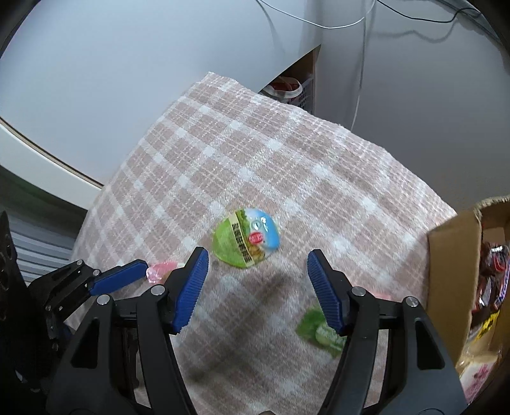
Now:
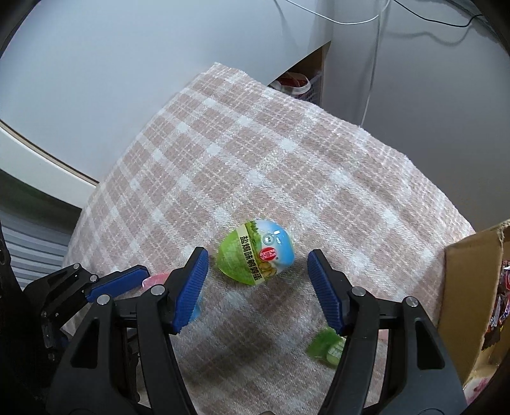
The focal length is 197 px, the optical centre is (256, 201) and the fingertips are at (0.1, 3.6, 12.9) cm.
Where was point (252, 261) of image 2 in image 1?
[243, 245]
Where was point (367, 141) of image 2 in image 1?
[346, 137]
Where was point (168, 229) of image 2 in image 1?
[169, 222]
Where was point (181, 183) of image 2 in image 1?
[181, 182]
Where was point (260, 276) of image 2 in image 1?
[250, 258]
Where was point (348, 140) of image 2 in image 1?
[328, 137]
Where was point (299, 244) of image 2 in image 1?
[285, 230]
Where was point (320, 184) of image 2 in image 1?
[302, 177]
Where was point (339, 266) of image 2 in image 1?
[322, 249]
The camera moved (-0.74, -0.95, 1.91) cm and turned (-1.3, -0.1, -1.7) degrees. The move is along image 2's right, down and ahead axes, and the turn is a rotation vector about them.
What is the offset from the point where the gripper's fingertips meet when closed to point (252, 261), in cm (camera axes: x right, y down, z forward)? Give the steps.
Match in image 1: (243, 245)
Lens distortion: too large to triangulate
Depth by eye ≈ 11.5 cm
Right of the camera = (x - centre x) × depth / focal length = (252 - 256) × 11.5 / 197 = -0.2 cm
Down from the camera = (y - centre y) × depth / focal length = (261 - 201) × 11.5 / 197 = 3.5 cm
Offset = (right, down, depth) - fingertips = (-0.2, 3.5, 11.5) - (0.1, 3.6, 12.9) = (-0.3, -0.1, -1.4) cm
Would the fingertips close on that exact spot? yes
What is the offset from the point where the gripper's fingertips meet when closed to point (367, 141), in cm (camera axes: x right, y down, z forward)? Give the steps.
Match in image 1: (346, 137)
Lens distortion: too large to triangulate
Depth by eye ≈ 13.8 cm
Right of the camera ≈ 9.2 cm
Down from the camera ≈ -5.0 cm
Offset = (right, down, depth) - fingertips = (9.2, -5.0, 13.8) - (0.1, 3.6, 12.9) = (9.1, -8.6, 0.9) cm
Would the fingertips close on that exact spot? no
